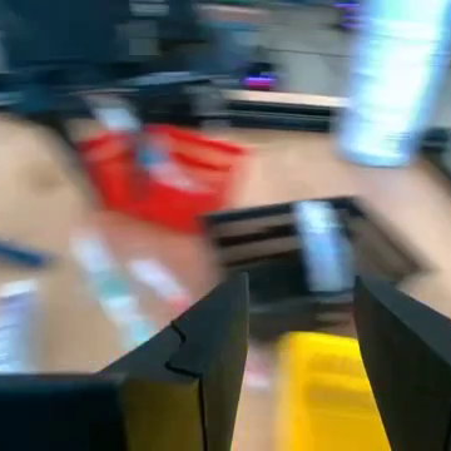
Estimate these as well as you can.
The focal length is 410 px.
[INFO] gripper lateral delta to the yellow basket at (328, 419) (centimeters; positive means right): +2.8
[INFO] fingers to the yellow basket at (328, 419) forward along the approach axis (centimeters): 9.8
